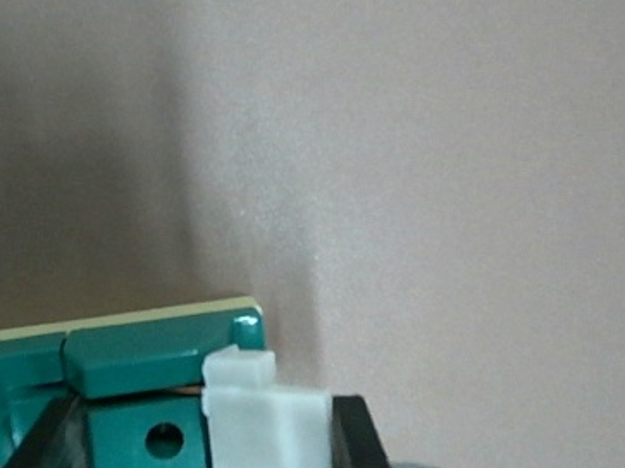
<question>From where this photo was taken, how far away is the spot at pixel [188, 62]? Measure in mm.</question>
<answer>Depth: 191 mm.</answer>
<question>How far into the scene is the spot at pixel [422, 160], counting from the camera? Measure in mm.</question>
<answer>It's 211 mm away.</answer>
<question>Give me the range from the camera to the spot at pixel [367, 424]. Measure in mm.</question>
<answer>Maybe 146 mm.</answer>
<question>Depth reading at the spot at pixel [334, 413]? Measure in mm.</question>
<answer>Approximately 152 mm.</answer>
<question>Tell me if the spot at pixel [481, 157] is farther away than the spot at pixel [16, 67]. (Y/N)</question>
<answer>Y</answer>
